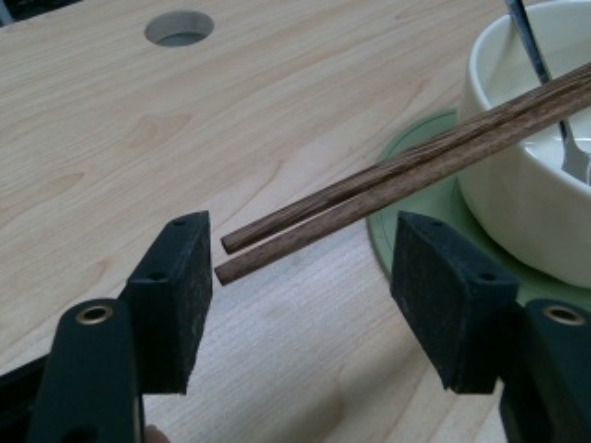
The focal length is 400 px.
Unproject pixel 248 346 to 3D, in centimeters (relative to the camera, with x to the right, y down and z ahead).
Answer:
(-1.8, 4.8, 15.2)

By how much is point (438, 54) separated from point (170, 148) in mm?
186

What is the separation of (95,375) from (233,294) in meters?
0.111

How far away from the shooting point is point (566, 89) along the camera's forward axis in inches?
4.36

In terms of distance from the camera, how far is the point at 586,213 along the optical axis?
11.6 centimetres

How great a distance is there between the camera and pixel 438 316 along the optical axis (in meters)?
0.084

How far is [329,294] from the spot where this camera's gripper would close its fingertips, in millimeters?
59

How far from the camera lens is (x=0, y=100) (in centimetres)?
23.1

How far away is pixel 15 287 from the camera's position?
0.529ft

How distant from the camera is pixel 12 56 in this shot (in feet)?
0.848

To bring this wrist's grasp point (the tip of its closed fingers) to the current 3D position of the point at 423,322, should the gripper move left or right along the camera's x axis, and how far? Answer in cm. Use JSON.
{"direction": "right", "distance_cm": 2.7}

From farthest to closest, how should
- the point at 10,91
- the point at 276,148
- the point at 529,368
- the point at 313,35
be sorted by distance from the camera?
the point at 313,35 → the point at 10,91 → the point at 276,148 → the point at 529,368

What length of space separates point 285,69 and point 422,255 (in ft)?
0.653

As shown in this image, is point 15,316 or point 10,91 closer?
point 15,316

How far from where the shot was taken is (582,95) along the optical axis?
11.0cm

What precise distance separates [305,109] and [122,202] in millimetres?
114

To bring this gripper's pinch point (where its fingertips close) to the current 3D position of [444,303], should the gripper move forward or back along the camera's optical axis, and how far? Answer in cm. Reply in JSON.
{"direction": "back", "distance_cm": 3.3}

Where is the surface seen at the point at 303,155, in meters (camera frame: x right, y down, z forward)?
(0.004, -0.034, 0.212)

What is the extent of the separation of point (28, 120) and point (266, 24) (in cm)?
17.1

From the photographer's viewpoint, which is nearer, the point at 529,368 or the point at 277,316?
the point at 529,368

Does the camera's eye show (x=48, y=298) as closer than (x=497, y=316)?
No

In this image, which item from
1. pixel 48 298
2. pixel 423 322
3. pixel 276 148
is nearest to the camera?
pixel 423 322

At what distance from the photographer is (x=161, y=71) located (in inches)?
9.93

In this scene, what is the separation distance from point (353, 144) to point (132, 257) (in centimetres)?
12.6

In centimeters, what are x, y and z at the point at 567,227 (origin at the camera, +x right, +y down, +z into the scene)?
(8.1, 0.2, 12.6)

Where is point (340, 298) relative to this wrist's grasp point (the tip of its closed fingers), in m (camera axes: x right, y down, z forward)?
(0.018, 0.024, 0.052)

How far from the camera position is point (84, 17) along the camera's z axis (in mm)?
289
